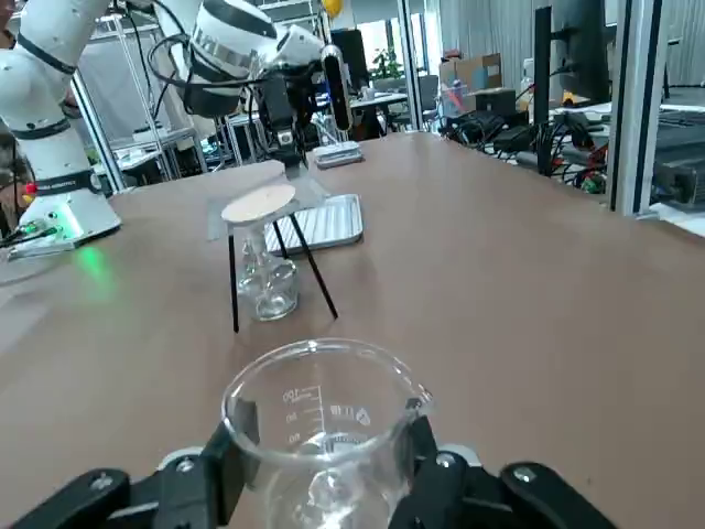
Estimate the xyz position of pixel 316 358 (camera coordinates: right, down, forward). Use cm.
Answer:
(-1.7, 4.2, 19.3)

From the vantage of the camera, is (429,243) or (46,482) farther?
(429,243)

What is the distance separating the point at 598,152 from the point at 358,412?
88.8 centimetres

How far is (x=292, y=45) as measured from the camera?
550 millimetres

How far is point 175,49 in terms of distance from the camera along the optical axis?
57.5cm

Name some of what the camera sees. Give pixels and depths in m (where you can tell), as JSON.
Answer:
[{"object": "tripod", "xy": [260, 204], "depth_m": 0.440}, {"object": "alcohol lamp", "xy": [267, 289], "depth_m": 0.480}, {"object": "beaker", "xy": [322, 442]}]

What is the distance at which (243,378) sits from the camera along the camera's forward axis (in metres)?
0.175

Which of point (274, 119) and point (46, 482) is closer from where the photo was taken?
point (46, 482)

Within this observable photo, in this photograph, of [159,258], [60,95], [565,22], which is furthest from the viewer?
[565,22]

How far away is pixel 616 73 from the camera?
1.748ft

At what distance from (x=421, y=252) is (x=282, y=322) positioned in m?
0.222

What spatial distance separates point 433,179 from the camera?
953 millimetres

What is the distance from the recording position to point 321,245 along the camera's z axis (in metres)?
0.670

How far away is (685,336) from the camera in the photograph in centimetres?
35.0

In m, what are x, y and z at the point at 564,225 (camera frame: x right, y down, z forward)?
(0.296, -0.058, 0.598)

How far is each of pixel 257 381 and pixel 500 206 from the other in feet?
2.057

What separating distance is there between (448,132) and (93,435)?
133.1cm

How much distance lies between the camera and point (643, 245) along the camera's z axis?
0.504 metres
